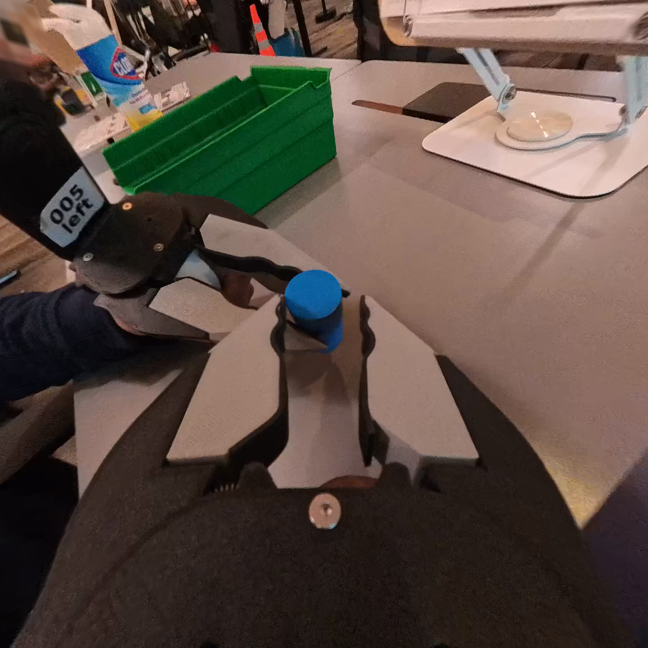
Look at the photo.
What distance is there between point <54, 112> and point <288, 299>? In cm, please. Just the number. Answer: 12.9
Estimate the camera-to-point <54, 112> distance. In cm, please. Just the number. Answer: 11.8
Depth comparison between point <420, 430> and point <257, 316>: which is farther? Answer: point <257, 316>
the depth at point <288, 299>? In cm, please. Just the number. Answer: 13.9
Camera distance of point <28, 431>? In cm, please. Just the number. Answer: 36.3
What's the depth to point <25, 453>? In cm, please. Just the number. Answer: 34.5
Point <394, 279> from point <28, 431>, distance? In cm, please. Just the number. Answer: 50.8
